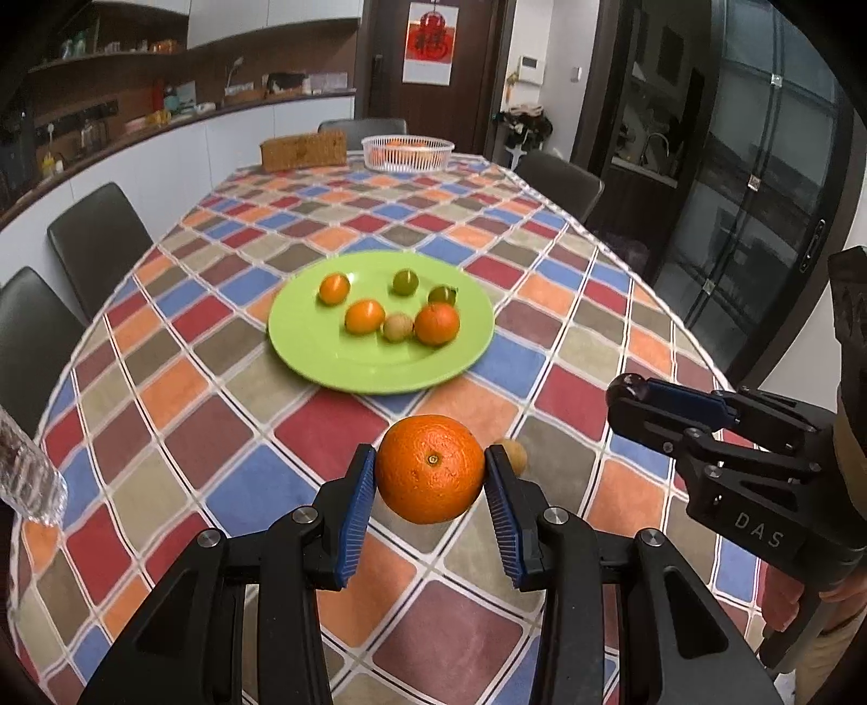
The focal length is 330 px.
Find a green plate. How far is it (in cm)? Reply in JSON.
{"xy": [325, 358], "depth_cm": 27.0}
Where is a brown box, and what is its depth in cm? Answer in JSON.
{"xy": [304, 149], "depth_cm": 74.0}
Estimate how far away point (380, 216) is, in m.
0.522
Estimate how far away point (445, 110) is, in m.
1.846
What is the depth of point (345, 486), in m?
0.093
